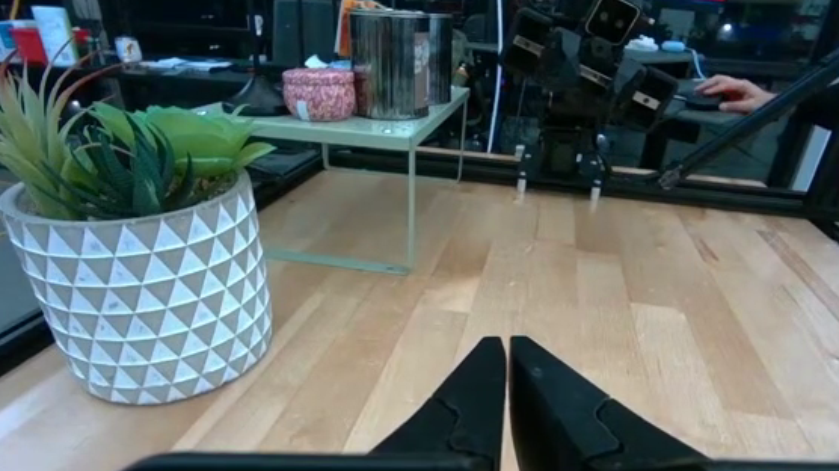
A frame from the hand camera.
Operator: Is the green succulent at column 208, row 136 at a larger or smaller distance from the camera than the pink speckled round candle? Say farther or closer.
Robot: Closer.
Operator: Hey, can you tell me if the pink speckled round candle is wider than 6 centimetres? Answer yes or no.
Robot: No.
